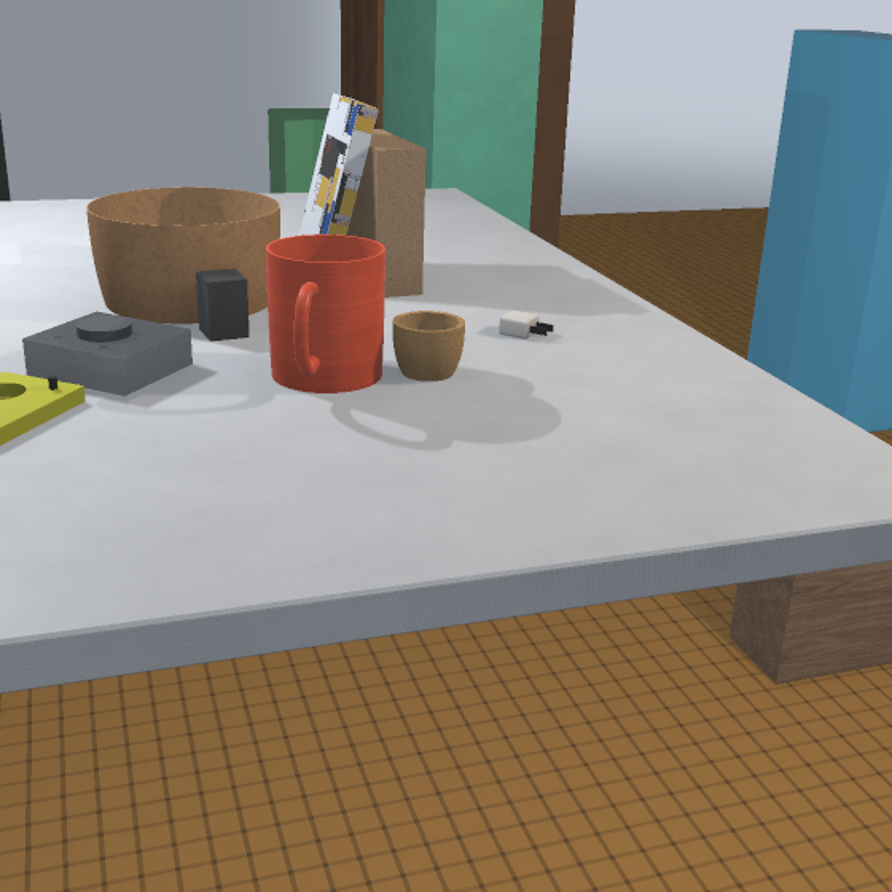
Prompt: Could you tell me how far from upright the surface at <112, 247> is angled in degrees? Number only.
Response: 2

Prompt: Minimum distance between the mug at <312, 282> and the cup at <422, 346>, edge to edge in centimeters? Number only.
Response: 0.7

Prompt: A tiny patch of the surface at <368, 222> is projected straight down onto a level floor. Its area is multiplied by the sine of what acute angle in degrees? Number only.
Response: 0

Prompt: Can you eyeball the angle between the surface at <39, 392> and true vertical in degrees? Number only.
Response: 89

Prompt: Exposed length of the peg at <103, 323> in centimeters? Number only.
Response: 0.8

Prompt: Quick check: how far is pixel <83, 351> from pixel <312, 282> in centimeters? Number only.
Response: 17.8

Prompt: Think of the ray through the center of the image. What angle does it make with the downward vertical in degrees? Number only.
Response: 67

